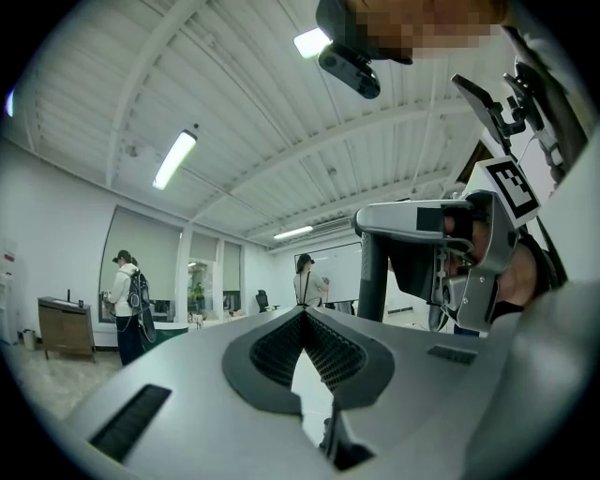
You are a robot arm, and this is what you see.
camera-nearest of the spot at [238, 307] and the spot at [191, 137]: spot at [191, 137]
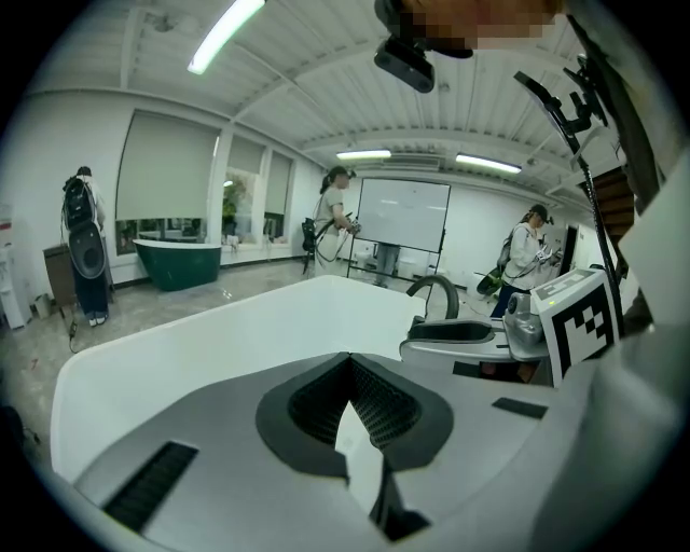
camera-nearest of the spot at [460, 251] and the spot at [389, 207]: spot at [389, 207]
